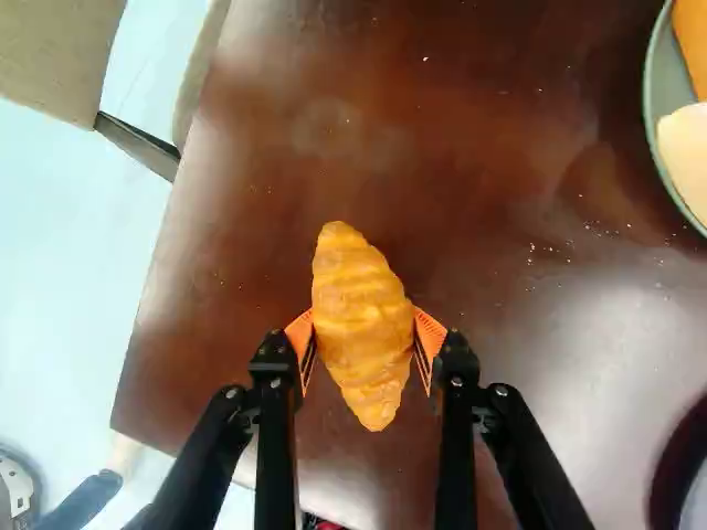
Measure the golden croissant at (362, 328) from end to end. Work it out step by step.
True size ≈ 12.6 cm
Edges: (362, 236), (362, 424)
Apparent size = 424 - 236 = 188 px
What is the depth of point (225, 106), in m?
0.212
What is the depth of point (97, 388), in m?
1.063
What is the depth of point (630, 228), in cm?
20.3
